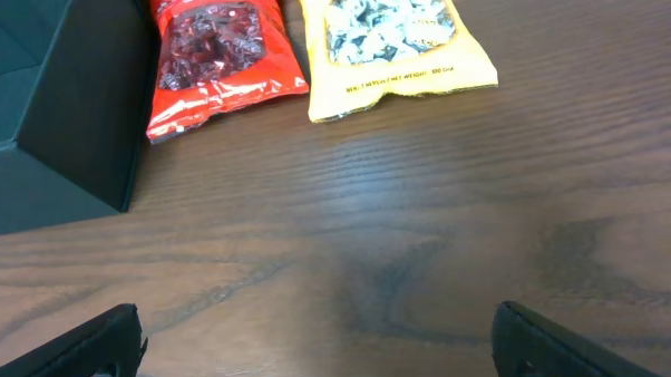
Operator: If you want to line up with the yellow packet at pixel x=389, y=46, is it a left or a right move?
Robot: right
Operator: Wrist camera view: which way, up or down, to aim the gripper at the yellow packet at pixel x=389, y=46?
Robot: up
Operator: Compute the distance along the gripper's forward axis from the finger tips to the yellow packet at pixel x=389, y=46.
Robot: 170 mm
